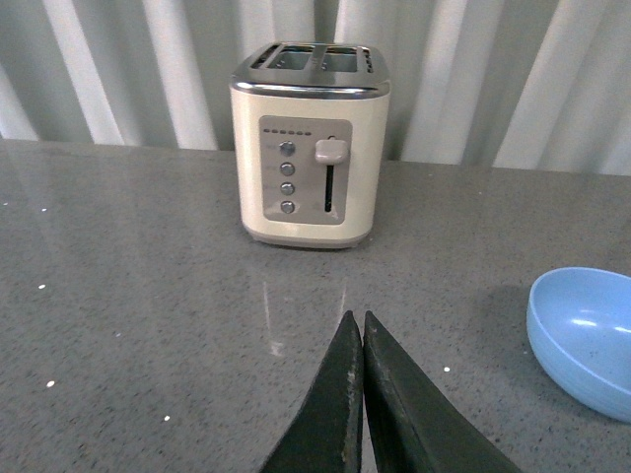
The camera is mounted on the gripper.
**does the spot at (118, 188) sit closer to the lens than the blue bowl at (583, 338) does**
no

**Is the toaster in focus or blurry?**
The toaster looks sharp and in focus.

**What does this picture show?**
A cream toaster and a light blue bowl sit on a dark speckled surface in front of a pale curtain, with dark gripper fingers at the bottom edge.

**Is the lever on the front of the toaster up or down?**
The lever is up, at the top of its slot.

